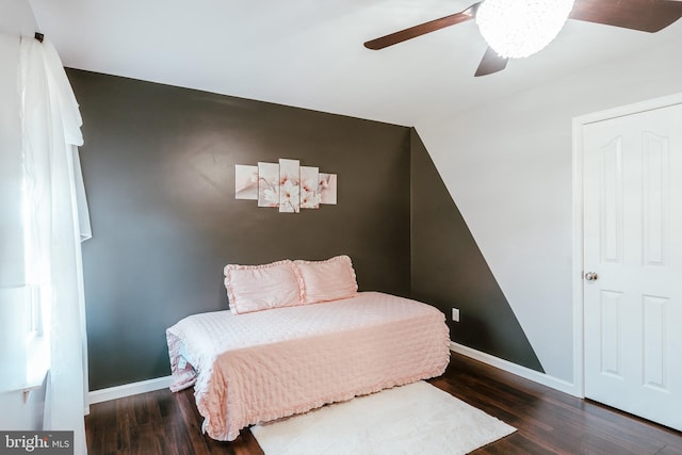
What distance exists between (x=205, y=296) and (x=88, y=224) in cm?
106

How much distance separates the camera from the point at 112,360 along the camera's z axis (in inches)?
108

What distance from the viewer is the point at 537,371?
9.87 feet

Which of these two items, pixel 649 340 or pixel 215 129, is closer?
pixel 649 340

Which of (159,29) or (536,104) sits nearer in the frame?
(159,29)

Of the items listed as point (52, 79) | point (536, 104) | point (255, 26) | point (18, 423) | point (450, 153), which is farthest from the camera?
point (450, 153)

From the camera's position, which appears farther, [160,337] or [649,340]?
[160,337]

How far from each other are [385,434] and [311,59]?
2.51 meters

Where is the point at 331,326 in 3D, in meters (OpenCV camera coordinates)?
(-0.07, 0.73, 2.63)

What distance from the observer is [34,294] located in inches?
78.5

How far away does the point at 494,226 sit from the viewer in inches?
133

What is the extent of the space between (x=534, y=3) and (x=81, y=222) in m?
2.81

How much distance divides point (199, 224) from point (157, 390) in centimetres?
138

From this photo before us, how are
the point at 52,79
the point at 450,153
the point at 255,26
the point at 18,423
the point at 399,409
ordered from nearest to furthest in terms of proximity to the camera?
1. the point at 18,423
2. the point at 52,79
3. the point at 255,26
4. the point at 399,409
5. the point at 450,153

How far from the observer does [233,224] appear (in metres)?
3.26

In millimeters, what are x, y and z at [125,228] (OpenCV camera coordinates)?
(-1691, 8, 2807)

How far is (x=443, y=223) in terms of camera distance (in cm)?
389

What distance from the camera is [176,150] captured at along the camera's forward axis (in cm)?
299

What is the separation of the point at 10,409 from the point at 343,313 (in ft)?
6.70

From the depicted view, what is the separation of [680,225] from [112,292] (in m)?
3.95

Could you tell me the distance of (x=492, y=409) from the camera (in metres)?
2.52

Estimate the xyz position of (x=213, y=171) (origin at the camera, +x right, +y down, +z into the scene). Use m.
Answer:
(-1.12, -0.50, 3.15)

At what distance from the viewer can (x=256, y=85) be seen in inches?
118
